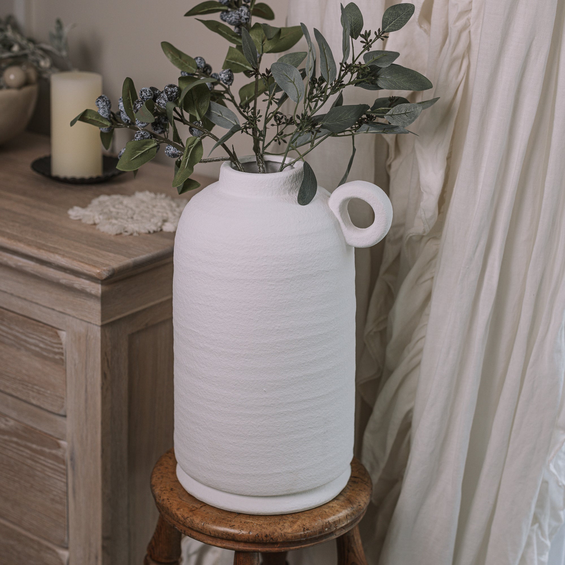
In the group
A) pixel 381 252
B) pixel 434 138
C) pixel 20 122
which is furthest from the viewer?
pixel 20 122

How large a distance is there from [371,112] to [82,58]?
94cm

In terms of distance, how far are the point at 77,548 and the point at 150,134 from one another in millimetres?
720

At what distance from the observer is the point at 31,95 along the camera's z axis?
51.7 inches

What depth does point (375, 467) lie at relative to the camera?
1008 millimetres

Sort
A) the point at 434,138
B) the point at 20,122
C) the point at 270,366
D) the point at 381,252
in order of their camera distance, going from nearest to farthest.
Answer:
the point at 270,366, the point at 434,138, the point at 381,252, the point at 20,122

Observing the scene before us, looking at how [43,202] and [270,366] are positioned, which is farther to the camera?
[43,202]

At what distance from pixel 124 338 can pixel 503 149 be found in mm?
594

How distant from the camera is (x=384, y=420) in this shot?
99cm

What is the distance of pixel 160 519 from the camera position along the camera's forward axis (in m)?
0.83

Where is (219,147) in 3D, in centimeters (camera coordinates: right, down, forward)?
(-12, -26, 125)

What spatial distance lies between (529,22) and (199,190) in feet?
2.19

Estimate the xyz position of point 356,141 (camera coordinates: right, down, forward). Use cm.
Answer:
(10, -19, 88)

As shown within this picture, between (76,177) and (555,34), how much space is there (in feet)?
2.71

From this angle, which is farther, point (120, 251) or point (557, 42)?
point (120, 251)

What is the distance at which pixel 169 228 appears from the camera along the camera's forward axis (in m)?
1.02

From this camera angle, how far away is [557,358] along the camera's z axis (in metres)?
0.80

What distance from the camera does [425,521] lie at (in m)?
0.90

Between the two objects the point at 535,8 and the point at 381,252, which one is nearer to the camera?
the point at 535,8

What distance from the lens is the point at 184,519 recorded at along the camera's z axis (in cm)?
73

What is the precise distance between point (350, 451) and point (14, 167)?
0.88 metres

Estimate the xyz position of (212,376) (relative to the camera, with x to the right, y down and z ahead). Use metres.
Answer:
(-0.08, 0.10, 0.70)

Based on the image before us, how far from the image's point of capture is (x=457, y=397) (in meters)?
0.87
